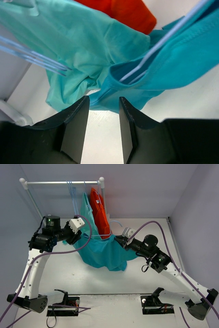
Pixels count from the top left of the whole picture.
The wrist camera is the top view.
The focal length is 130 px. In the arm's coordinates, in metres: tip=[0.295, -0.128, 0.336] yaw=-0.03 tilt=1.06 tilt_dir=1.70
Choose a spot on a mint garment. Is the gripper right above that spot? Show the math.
Mint garment: at (85, 44)
Where the gripper would land: (108, 99)
Error right in the picture ≈ -0.089 m
Error up in the picture ≈ 0.136 m
Picture right, in the arm's axes = (cos(yaw), sin(yaw)) = (cos(-0.03), sin(-0.03)) = (1.000, -0.030)
Picture up, in the arm's axes = (-sin(yaw), cos(yaw)) = (0.030, 1.000)
Move = error right × picture right + error up × picture up = -0.089 × (1.000, -0.030) + 0.136 × (0.030, 1.000) = (-0.085, 0.139) m
Target = tip + move = (0.295, -0.128) + (-0.085, 0.139) = (0.210, 0.011) m
Distance to move = √((-0.085)² + 0.139²) = 0.163 m
Lined up (within 0.02 m)? 0.163 ≥ 0.02, so no
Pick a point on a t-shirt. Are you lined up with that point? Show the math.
T-shirt: at (177, 65)
Where the gripper would land: (108, 99)
Error right in the picture ≈ 0.087 m
Error up in the picture ≈ 0.044 m
Picture right, in the arm's axes = (cos(yaw), sin(yaw)) = (cos(-0.03), sin(-0.03)) = (1.000, -0.030)
Picture up, in the arm's axes = (-sin(yaw), cos(yaw)) = (0.030, 1.000)
Move = error right × picture right + error up × picture up = 0.087 × (1.000, -0.030) + 0.044 × (0.030, 1.000) = (0.088, 0.041) m
Target = tip + move = (0.295, -0.128) + (0.088, 0.041) = (0.383, -0.087) m
Distance to move = √(0.088² + 0.041²) = 0.097 m
Lined up (within 0.02 m)? 0.097 ≥ 0.02, so no
